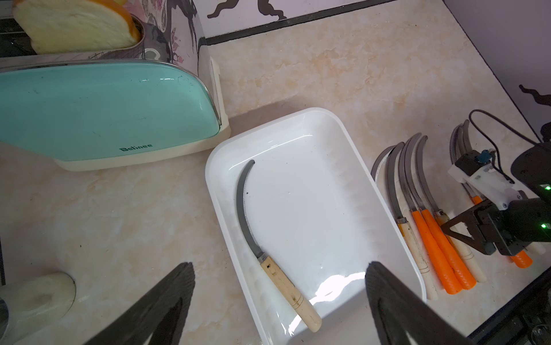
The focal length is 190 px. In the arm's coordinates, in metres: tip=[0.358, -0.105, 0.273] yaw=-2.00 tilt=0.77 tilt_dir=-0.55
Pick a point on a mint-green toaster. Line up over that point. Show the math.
Mint-green toaster: pixel (98, 111)
Where the gripper would land: (260, 240)
Error right in the picture: about -0.181 m
Error up in the picture: about 0.133 m
Picture right, in the arm's axes = (cos(yaw), sin(yaw)) = (cos(-2.00), sin(-2.00)) = (-0.416, -0.909)
Picture up, in the arm's axes = (-sin(yaw), cos(yaw)) = (0.909, -0.416)
Move = error right * picture right + error up * picture up = -0.181 * (-0.416, -0.909) + 0.133 * (0.909, -0.416) = (0.196, 0.109) m
Target = tip + move = (0.358, -0.105) + (0.196, 0.109) = (0.554, 0.004) m
Distance to move = sqrt(0.196^2 + 0.109^2) = 0.224 m
Already lined up (within 0.02 m)? 0.224 >= 0.02, so no
